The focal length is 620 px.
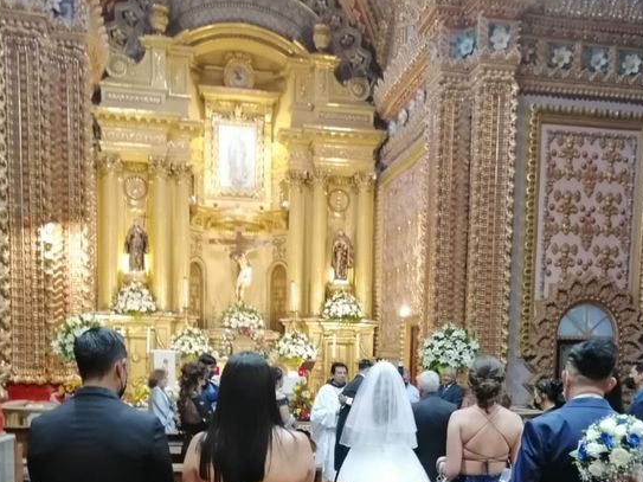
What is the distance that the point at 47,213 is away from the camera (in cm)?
912

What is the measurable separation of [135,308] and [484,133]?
8771 mm

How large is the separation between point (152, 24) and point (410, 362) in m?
10.3

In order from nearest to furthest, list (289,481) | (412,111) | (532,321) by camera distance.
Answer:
(289,481) < (532,321) < (412,111)

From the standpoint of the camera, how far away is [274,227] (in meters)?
17.0

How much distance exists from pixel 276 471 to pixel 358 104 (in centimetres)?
1480

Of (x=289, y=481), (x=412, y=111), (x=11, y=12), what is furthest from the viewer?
(x=412, y=111)

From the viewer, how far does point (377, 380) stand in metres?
5.06

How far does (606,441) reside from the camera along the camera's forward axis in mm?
2366

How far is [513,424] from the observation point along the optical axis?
3.55 m

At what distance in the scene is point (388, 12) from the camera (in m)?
15.8

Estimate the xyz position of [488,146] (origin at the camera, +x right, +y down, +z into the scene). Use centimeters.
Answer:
(277, -157, 1022)

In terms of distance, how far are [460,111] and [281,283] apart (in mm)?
8031

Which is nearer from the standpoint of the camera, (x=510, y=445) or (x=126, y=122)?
(x=510, y=445)

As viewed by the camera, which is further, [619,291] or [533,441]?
[619,291]

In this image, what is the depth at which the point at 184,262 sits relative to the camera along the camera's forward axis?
50.9 feet

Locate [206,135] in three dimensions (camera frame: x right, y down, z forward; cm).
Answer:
(-304, -279, 1648)

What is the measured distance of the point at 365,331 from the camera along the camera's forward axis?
52.1 ft

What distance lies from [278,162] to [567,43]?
27.8 ft

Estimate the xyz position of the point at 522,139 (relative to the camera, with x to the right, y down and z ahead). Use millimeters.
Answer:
(3438, -1739, 10518)

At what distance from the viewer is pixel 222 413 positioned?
7.61 feet

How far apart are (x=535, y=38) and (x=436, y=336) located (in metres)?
5.41

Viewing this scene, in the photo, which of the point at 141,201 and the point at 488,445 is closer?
the point at 488,445
